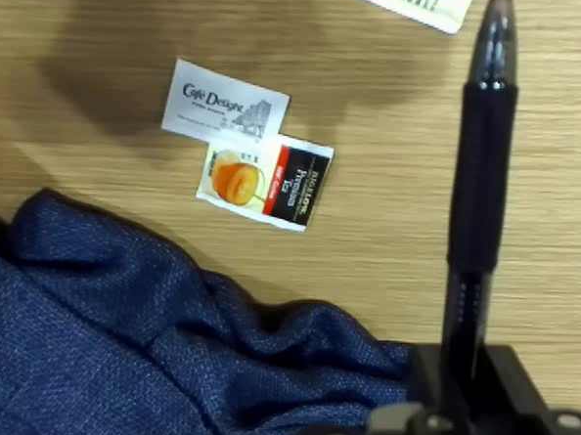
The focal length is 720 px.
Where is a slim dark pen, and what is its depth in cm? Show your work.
Location: (491, 93)
Opposite edges: (454, 187), (506, 193)
Size in the image = √((506 - 454)² + (193 - 187)²) = 52 px
Actual size ≈ 1.0 cm
Distance = focal length · actual size / size in the image = 720 · 1.0 / 52 = 13.8 cm
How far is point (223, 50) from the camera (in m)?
0.343
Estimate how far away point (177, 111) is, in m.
0.362
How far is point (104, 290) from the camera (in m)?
0.411
